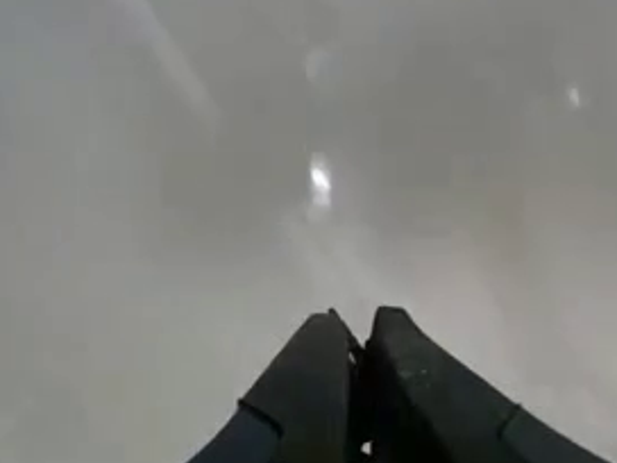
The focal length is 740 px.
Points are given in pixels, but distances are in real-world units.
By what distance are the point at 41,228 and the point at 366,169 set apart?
0.263 feet

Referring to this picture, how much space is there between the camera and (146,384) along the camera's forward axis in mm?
187

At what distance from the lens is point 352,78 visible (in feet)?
0.521

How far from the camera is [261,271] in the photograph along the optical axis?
174 millimetres

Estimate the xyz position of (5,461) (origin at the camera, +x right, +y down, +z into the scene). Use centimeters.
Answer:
(-8.3, 6.3, 20.0)

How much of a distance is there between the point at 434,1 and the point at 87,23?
0.250ft

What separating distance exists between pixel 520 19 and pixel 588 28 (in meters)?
0.014

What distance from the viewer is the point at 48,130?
0.172 m

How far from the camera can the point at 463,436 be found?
0.070m

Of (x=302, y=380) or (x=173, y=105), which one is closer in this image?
(x=302, y=380)

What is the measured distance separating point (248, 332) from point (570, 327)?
0.244 feet

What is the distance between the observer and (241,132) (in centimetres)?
16.5

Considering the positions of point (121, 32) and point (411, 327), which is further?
point (121, 32)

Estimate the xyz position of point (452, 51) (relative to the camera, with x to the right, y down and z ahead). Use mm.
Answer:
(30, -38, 154)

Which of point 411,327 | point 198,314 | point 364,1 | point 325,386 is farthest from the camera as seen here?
point 198,314

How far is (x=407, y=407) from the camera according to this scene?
0.080m

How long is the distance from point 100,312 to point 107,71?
0.193 ft

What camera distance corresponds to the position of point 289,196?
168 millimetres

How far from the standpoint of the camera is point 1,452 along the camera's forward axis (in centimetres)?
19.9

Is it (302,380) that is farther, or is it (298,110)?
(298,110)

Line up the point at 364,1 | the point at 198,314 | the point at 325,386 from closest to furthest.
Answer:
1. the point at 325,386
2. the point at 364,1
3. the point at 198,314

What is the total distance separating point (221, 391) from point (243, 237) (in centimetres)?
4.1

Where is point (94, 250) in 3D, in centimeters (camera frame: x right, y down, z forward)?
(-5.2, 0.5, 17.9)
